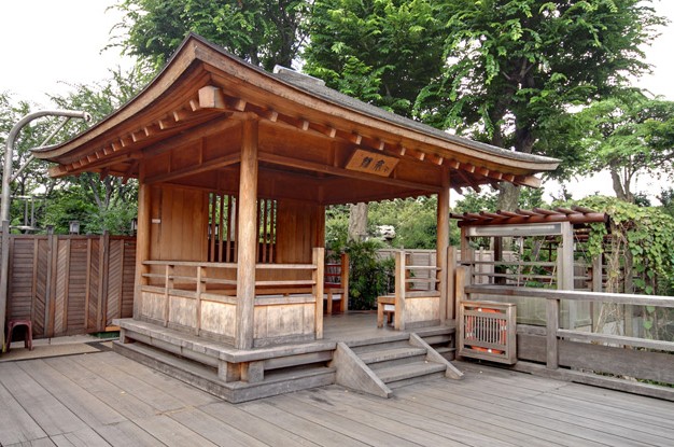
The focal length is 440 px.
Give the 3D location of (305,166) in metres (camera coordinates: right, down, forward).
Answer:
(-0.35, -0.62, 4.82)

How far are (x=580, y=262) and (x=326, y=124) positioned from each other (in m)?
5.21

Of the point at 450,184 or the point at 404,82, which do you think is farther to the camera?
the point at 404,82

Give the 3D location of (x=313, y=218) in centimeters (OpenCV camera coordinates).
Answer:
(-41, -9, 780)

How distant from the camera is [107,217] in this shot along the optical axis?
8.71 metres

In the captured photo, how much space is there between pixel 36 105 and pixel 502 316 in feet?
54.7

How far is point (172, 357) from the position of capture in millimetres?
5000

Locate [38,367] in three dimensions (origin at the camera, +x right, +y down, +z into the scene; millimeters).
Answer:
(-3302, 1595, 4895)

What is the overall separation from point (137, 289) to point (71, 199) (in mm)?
6878

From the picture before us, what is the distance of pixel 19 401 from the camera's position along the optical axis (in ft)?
12.3

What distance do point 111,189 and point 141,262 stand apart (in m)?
8.18

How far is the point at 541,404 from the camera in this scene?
3998 millimetres

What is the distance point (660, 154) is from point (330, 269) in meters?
15.7

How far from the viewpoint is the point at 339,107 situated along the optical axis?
398 centimetres

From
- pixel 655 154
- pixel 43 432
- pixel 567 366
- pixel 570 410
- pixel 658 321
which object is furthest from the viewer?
pixel 655 154

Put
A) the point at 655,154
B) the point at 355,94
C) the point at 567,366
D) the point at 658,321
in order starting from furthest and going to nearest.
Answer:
1. the point at 655,154
2. the point at 355,94
3. the point at 658,321
4. the point at 567,366

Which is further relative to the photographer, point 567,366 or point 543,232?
point 543,232

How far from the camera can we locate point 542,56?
1121cm

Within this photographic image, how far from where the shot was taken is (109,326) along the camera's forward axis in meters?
6.56

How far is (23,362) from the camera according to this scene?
201 inches

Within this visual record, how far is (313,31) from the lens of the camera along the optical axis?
518 inches

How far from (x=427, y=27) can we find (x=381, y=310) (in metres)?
9.88

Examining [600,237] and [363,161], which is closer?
[363,161]
